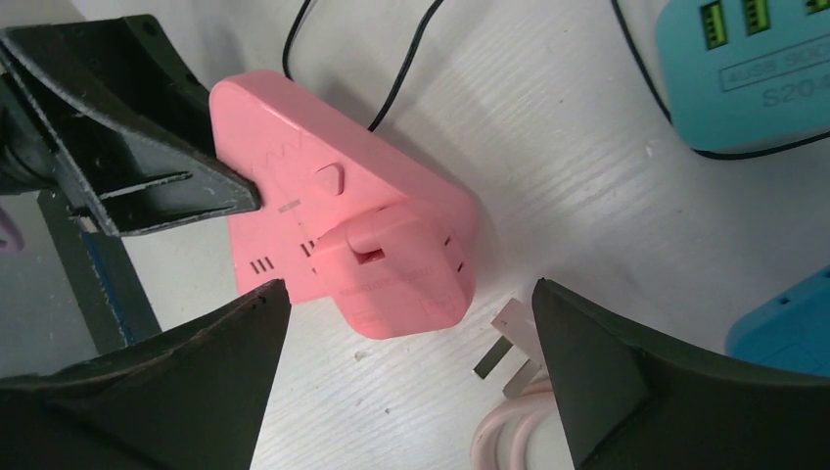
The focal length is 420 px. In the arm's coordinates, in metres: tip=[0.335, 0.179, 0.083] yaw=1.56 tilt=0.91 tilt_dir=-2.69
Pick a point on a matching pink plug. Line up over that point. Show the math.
Matching pink plug: at (392, 259)
Where the gripper would land: (439, 279)
Error right in the image ≈ -0.019 m
Error up in the image ≈ 0.008 m
Image right, in the arm's axes = (cos(yaw), sin(yaw)) = (cos(1.56), sin(1.56)) = (0.011, 1.000)
Image up, in the arm's axes = (-sin(yaw), cos(yaw)) = (-1.000, 0.011)
Move = error right × image right + error up × image up = -0.019 × (0.011, 1.000) + 0.008 × (-1.000, 0.011) = (-0.008, -0.019) m
Target = tip + move = (0.335, 0.179) + (-0.008, -0.019) = (0.327, 0.160) m
Distance to move = √((-0.008)² + (-0.019)²) = 0.021 m
Lined up before the move (within 0.02 m)? 0.021 ≥ 0.02, so no
